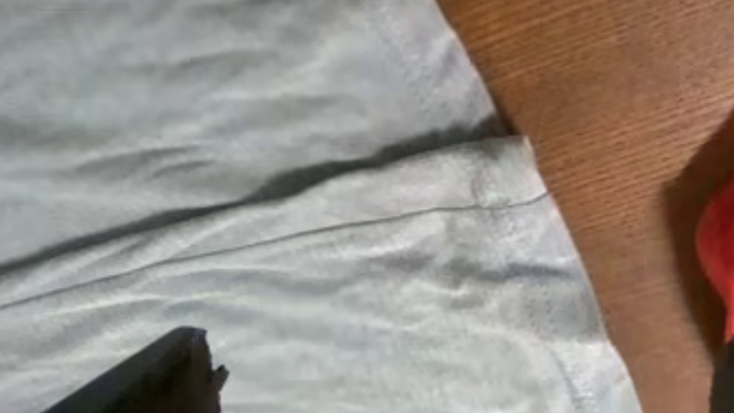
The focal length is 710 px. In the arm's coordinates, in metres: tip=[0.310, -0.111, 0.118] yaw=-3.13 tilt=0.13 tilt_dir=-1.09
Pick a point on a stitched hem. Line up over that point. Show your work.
Stitched hem: pixel (525, 162)
Spot straight below the gripper: (491, 95)
Error right in the picture ~ 0.011 m
Error up in the picture ~ -0.022 m
Picture right, in the arm's axes = (cos(yaw), sin(yaw)) = (cos(-3.13), sin(-3.13)) = (-1.000, -0.012)
Picture up, in the arm's axes = (-sin(yaw), cos(yaw)) = (0.012, -1.000)
Move = error right * picture right + error up * picture up = 0.011 * (-1.000, -0.012) + (-0.022) * (0.012, -1.000) = (-0.011, 0.022) m
New position = tip + move = (0.310, -0.111) + (-0.011, 0.022) = (0.299, -0.089) m
Distance to move = sqrt((-0.011)**2 + 0.022**2) = 0.025 m
Already lined up (within 0.02 m)? 0.025 >= 0.02, so no
